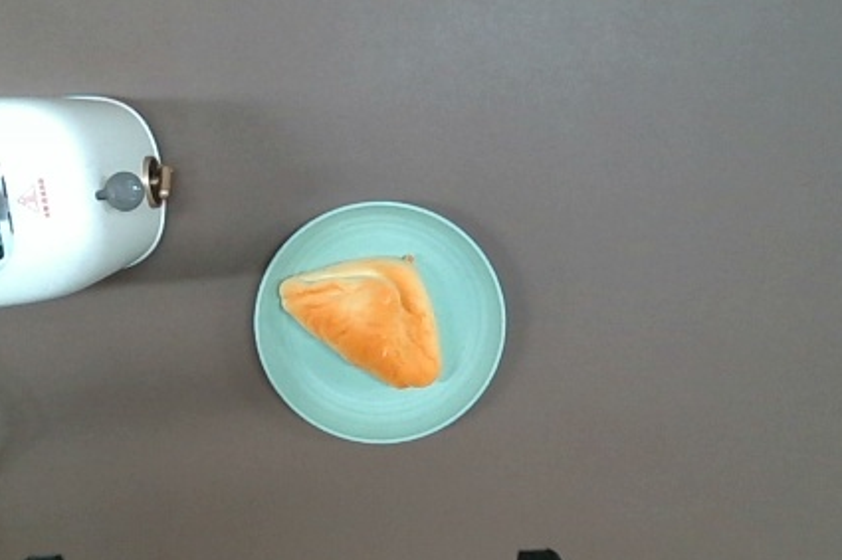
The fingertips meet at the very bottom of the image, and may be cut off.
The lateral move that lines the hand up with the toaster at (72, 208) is 156 mm to the left.
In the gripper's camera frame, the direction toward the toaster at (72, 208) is up.
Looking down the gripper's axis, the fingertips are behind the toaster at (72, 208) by 310 mm.
